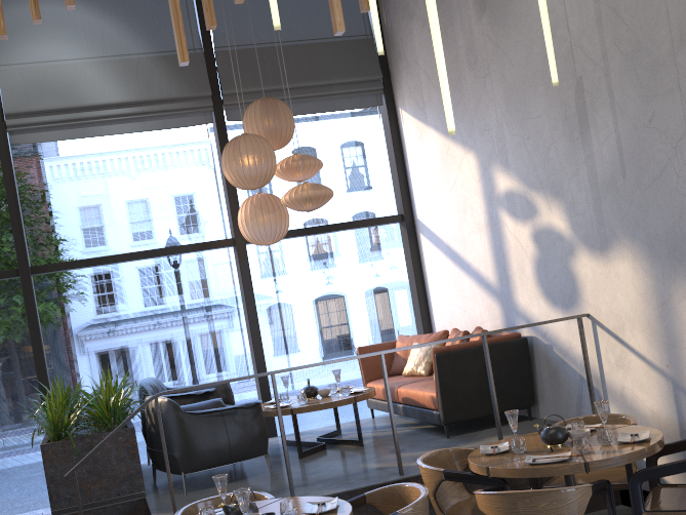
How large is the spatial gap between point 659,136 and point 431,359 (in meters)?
3.63

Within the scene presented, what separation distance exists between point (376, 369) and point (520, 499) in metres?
5.01

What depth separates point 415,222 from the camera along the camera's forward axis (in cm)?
960

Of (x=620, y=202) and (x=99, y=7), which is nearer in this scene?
(x=620, y=202)

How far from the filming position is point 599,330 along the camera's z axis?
6.47 meters

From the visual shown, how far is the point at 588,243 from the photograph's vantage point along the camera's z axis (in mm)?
6461

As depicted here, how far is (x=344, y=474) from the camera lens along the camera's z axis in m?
6.47

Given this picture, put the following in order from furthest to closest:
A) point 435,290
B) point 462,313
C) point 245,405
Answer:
1. point 435,290
2. point 462,313
3. point 245,405

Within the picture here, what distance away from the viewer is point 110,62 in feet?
29.3

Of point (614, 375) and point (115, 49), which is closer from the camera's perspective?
point (614, 375)

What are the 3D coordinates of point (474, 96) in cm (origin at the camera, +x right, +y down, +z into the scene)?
(112, -137, 787)

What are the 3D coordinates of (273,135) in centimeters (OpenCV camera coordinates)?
(-62, -107, 811)

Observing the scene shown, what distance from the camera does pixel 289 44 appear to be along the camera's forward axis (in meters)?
9.45

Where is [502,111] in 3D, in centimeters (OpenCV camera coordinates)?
(129, -117, 741)

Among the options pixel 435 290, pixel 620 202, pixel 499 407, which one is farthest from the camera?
pixel 435 290

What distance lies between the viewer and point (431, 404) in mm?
7437

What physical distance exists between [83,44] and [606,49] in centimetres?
518

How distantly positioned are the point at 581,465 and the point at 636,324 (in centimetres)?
170

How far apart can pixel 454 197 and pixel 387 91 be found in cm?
173

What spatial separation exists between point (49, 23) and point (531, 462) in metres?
6.48

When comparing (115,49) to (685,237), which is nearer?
(685,237)

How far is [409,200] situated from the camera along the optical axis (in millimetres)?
9644

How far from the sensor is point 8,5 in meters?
8.75
